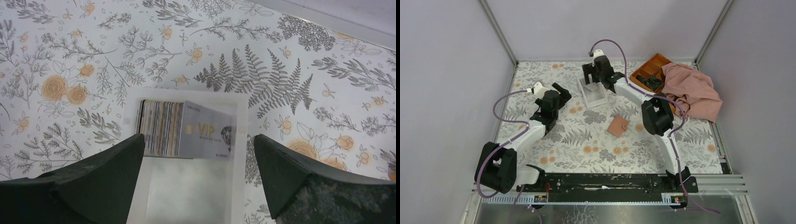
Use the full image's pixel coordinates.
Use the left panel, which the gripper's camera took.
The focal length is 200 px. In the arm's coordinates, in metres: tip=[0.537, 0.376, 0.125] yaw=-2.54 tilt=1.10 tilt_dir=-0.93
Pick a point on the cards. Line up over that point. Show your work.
Cards: at (161, 128)
Where the gripper would land: (205, 144)
Error right in the image ≈ -0.042 m
Error up in the image ≈ 0.015 m
Image right, in the arm's axes = (cos(yaw), sin(yaw)) = (cos(-2.54), sin(-2.54)) = (-0.824, -0.566)
Image up, in the arm's axes = (-sin(yaw), cos(yaw)) = (0.566, -0.824)
Move = error right × image right + error up × image up = -0.042 × (-0.824, -0.566) + 0.015 × (0.566, -0.824) = (0.043, 0.011) m
Goal = tip + move = (0.537, 0.376) + (0.043, 0.011) = (0.580, 0.387) m
Distance to move = √(0.043² + 0.011²) = 0.044 m
Lined up before moving (within 0.02 m)? 0.044 ≥ 0.02, so no
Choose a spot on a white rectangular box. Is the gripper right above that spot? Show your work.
White rectangular box: at (187, 196)
Where the gripper would land: (205, 144)
Error right in the image ≈ -0.028 m
Error up in the image ≈ -0.060 m
Image right, in the arm's axes = (cos(yaw), sin(yaw)) = (cos(-2.54), sin(-2.54)) = (-0.824, -0.566)
Image up, in the arm's axes = (-sin(yaw), cos(yaw)) = (0.566, -0.824)
Move = error right × image right + error up × image up = -0.028 × (-0.824, -0.566) + (-0.060) × (0.566, -0.824) = (-0.011, 0.065) m
Goal = tip + move = (0.537, 0.376) + (-0.011, 0.065) = (0.526, 0.441) m
Distance to move = √((-0.011)² + 0.065²) = 0.066 m
Lined up (within 0.02 m)? 0.066 ≥ 0.02, so no
